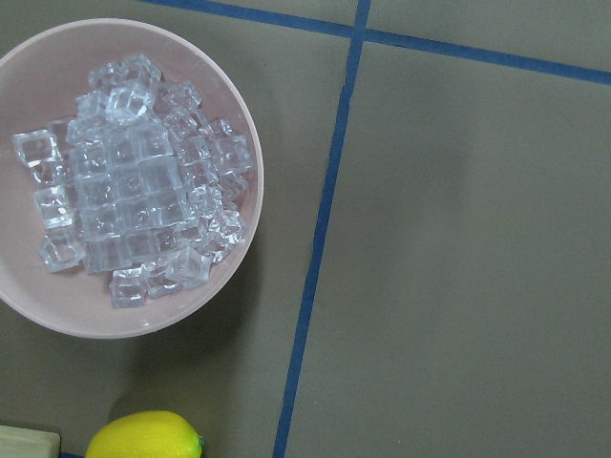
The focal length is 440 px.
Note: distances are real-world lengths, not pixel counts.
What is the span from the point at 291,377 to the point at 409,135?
0.23m

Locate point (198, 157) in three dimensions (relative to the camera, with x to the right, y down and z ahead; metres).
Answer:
(-0.079, -0.051, 0.322)

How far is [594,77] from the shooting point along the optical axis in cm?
36.3

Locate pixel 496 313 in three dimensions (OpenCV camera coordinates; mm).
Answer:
(159, 72, 369)

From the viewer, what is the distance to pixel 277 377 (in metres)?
0.37

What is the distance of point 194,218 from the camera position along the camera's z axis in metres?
0.32

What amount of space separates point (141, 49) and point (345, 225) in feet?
0.66

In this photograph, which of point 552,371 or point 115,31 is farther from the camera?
point 552,371

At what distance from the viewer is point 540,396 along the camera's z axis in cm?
36.9

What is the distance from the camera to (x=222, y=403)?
0.38 m

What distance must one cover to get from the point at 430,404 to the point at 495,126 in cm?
23.8

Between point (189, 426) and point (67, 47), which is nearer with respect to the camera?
point (67, 47)

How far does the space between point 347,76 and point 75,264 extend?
260 millimetres

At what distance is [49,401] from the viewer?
1.242ft

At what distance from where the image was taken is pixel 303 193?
370mm

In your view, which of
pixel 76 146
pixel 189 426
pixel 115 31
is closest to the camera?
pixel 115 31

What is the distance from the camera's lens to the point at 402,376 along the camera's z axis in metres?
0.37

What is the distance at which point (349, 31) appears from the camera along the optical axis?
367mm

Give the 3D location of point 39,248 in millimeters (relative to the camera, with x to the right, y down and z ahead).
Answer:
(-196, 15, 323)

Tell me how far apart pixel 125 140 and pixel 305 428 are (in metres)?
0.27

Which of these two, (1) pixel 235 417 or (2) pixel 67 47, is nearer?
(2) pixel 67 47

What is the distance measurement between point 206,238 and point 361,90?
0.578 ft

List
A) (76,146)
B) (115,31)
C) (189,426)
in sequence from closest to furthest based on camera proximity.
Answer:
(115,31)
(76,146)
(189,426)
